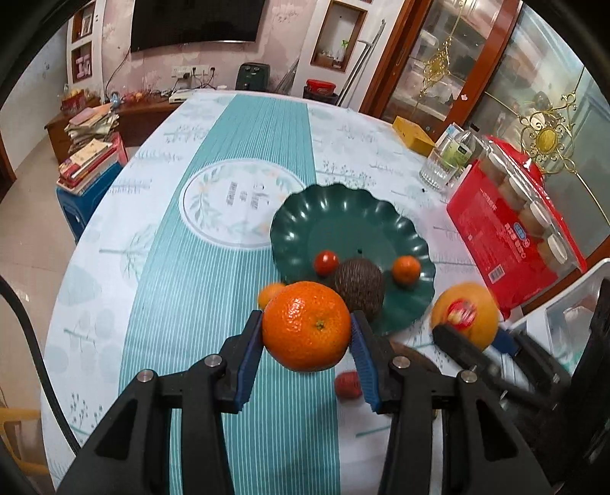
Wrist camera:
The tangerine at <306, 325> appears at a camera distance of 101mm.
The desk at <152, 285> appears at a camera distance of 230mm.
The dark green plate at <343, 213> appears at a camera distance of 358mm.
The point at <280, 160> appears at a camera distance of 412mm.
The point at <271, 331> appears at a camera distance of 104mm.
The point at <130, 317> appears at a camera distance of 201mm.
